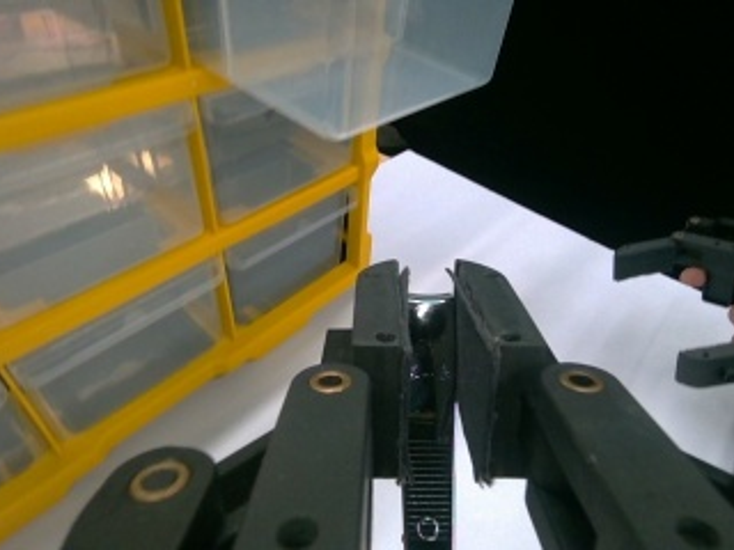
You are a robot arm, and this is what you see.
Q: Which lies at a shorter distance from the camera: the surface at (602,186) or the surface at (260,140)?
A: surface at (260,140)
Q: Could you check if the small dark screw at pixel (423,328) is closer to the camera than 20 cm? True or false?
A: true
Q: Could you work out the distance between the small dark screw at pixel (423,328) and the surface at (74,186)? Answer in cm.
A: 19.4
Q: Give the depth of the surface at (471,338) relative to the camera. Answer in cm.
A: 8.5
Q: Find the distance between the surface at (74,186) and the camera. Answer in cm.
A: 21.9
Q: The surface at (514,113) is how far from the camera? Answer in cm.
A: 120.8
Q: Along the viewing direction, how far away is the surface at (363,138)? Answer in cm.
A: 35.1
